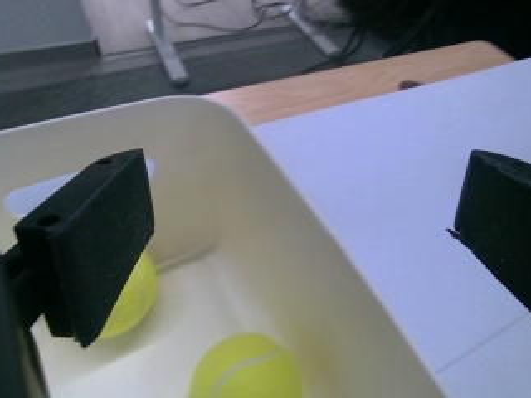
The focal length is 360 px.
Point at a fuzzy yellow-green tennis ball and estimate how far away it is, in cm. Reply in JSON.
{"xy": [133, 304], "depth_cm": 23.6}
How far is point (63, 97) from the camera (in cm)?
139.9
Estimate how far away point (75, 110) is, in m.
1.365
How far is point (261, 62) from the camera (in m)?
1.740
